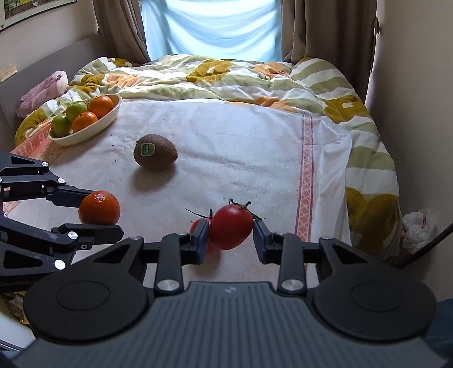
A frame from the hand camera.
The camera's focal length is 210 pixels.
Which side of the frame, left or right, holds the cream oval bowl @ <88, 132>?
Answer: left
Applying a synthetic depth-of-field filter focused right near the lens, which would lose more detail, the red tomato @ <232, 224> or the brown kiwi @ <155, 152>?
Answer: the brown kiwi
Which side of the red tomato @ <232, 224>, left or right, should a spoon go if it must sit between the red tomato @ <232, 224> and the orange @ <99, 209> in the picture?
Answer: left
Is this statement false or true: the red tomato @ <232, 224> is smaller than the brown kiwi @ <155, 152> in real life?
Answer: true
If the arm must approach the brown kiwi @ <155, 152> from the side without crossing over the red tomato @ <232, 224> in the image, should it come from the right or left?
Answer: left
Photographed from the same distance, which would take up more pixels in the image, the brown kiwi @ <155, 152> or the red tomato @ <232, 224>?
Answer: the brown kiwi
